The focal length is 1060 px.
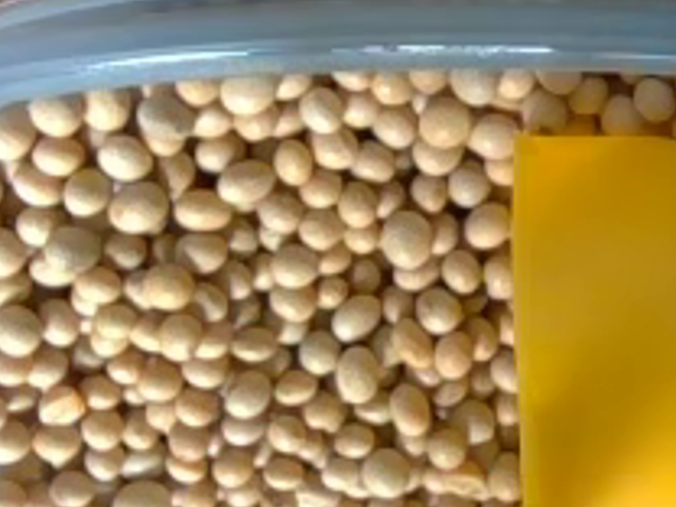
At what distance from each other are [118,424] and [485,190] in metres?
0.065

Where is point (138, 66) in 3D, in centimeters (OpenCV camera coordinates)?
(-2.2, -2.2, 13.1)

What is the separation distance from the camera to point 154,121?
5.63 inches

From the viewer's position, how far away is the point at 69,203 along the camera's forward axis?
0.492ft

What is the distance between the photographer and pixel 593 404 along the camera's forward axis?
0.124m

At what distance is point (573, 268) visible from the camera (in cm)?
12.8

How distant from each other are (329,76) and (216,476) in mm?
67

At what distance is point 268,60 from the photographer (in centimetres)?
12.7

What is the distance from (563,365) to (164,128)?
0.060m

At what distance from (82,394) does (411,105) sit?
0.213 feet

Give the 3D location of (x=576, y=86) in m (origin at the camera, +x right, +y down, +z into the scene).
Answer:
(0.032, -0.022, 0.136)

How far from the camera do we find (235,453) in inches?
6.68

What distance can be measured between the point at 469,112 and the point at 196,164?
1.48 inches

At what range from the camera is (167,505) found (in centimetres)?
17.3

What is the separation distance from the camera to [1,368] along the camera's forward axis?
0.532ft

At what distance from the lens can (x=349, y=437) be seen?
16.7 centimetres

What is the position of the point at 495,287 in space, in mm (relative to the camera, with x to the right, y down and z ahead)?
(24, 5, 155)
